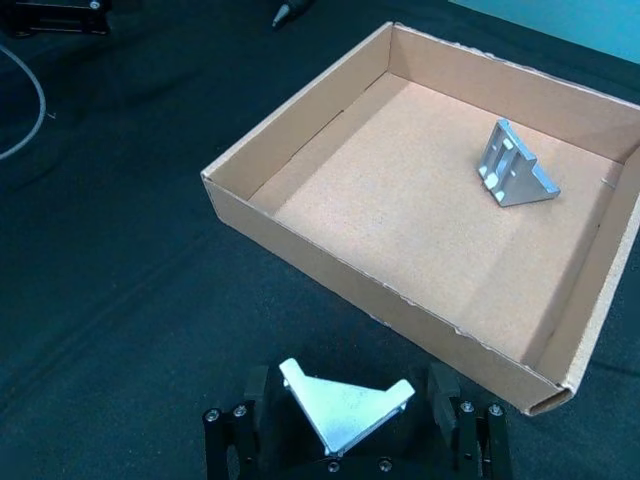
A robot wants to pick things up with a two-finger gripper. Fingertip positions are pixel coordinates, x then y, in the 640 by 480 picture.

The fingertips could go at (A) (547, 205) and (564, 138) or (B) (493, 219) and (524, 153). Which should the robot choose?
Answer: B

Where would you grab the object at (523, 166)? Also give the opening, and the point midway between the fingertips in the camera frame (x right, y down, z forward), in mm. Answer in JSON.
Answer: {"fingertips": [[482, 138], [536, 216]], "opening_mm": 68, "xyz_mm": [118, -42, 245]}

